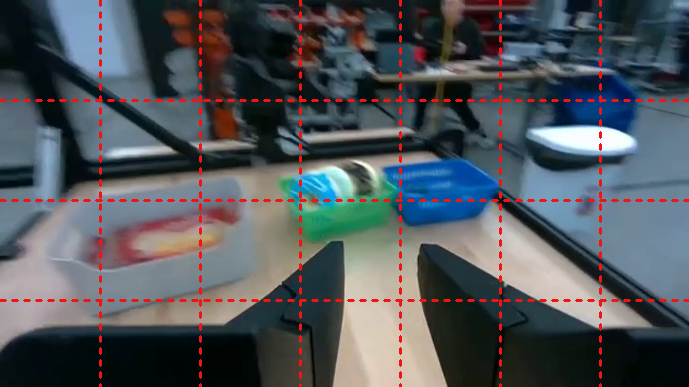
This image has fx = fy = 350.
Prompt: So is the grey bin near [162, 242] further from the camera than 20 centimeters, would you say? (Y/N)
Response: Y

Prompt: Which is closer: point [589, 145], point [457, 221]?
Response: Point [457, 221]

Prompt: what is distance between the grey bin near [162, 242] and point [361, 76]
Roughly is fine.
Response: About 207 centimeters

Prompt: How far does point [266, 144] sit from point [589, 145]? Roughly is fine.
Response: About 145 centimeters

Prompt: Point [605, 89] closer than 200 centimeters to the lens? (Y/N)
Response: N

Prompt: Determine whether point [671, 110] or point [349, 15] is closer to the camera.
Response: Point [349, 15]

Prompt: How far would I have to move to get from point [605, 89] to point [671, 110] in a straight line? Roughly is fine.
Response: About 251 centimeters

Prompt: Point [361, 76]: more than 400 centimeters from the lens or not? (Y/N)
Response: N

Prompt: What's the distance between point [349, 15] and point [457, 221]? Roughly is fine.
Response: About 199 centimeters

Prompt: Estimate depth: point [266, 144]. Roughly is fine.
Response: About 71 centimeters

